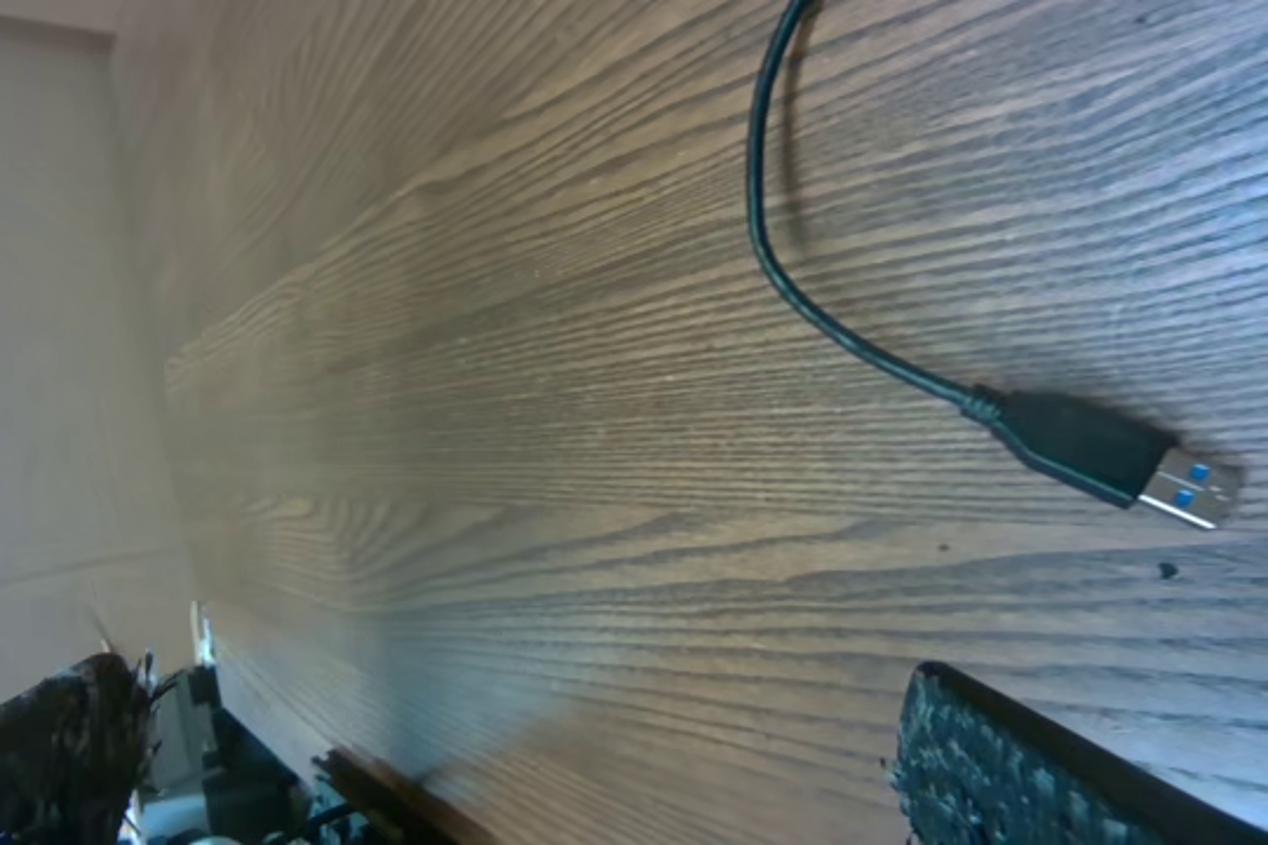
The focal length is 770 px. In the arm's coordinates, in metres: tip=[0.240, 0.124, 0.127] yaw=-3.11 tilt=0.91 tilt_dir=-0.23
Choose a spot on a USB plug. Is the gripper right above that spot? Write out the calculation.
USB plug: at (1107, 454)
Going straight down, the gripper lands at: (994, 487)
Offset right in the picture ≈ 0.022 m
Offset up in the picture ≈ 0.014 m
Picture right, in the arm's axes = (cos(yaw), sin(yaw)) = (cos(-3.11), sin(-3.11)) = (-1.000, -0.032)
Picture up, in the arm's axes = (-sin(yaw), cos(yaw)) = (0.032, -1.000)
Move = offset right × picture right + offset up × picture up = 0.022 × (-1.000, -0.032) + 0.014 × (0.032, -1.000) = (-0.022, -0.015) m
New position = tip + move = (0.240, 0.124) + (-0.022, -0.015) = (0.218, 0.109) m
Distance to move = √((-0.022)² + (-0.015)²) = 0.027 m
Lined up (within 0.02 m)? 0.027 ≥ 0.02, so no
